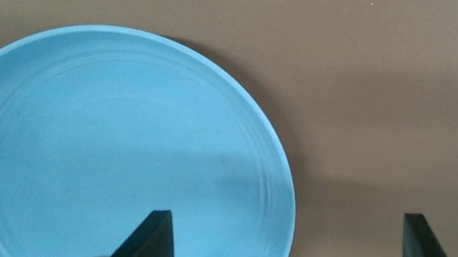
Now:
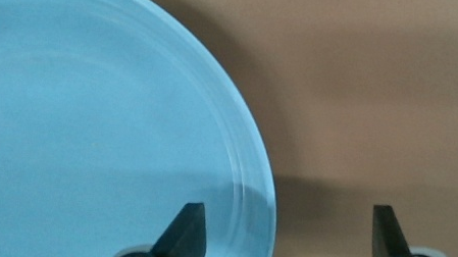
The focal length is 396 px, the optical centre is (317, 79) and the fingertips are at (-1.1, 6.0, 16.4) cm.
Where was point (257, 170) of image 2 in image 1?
[279, 169]
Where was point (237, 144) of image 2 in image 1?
[264, 149]
